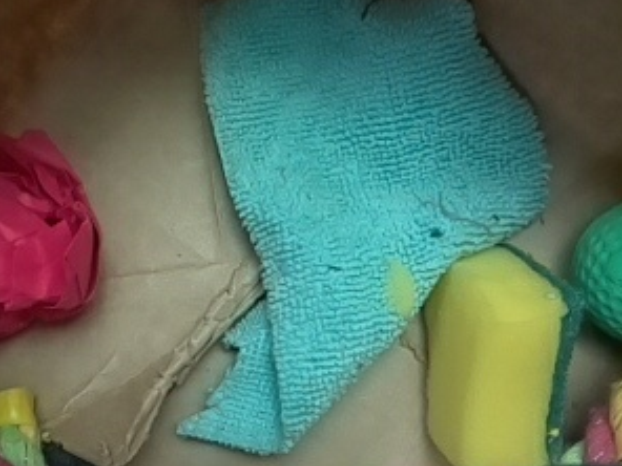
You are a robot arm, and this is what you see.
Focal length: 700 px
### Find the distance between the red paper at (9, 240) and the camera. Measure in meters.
0.16

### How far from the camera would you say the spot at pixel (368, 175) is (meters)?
0.20

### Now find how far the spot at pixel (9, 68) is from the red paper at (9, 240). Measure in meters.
0.06

